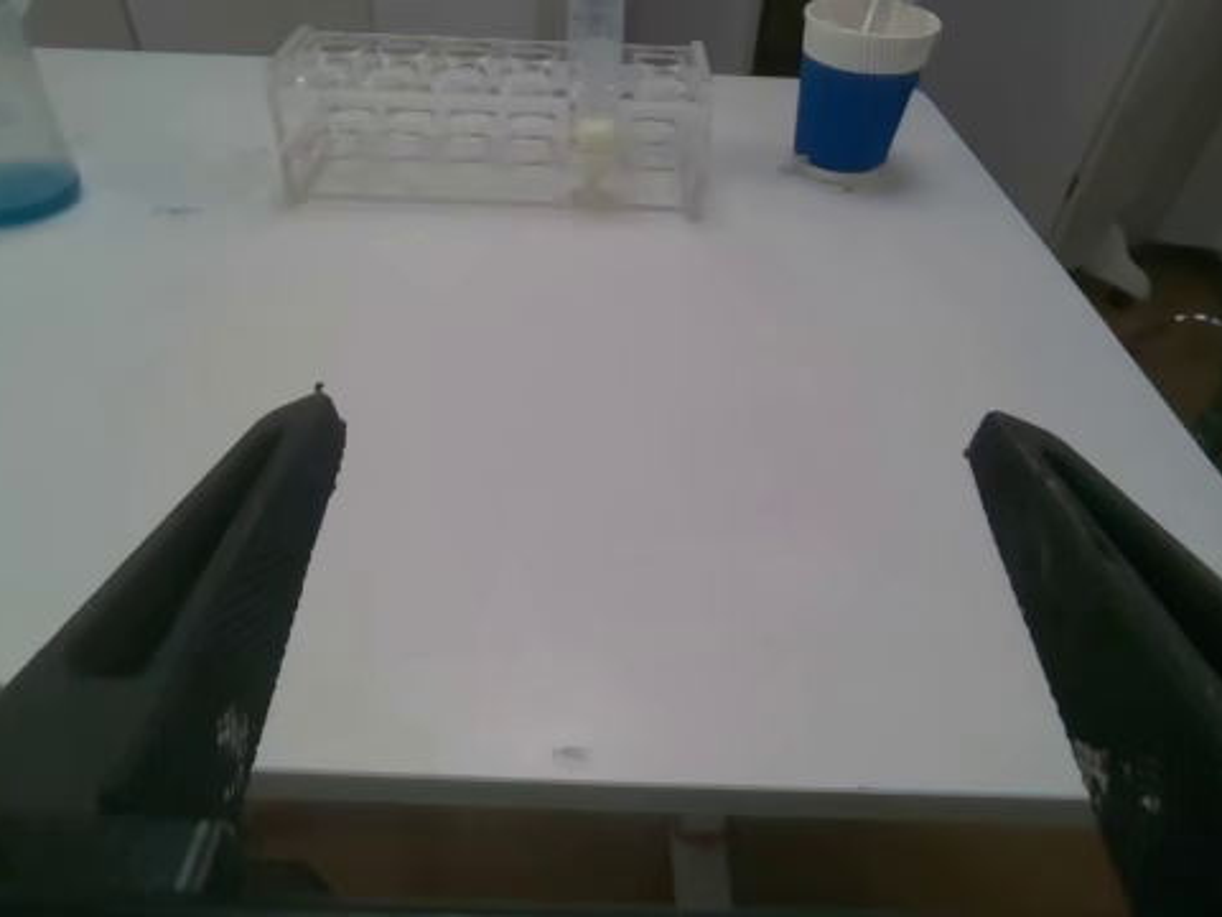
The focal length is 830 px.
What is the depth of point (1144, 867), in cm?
8.1
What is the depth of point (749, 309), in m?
0.410
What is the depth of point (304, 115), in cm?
45.9
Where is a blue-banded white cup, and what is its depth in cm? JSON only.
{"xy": [861, 67], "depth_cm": 46.3}
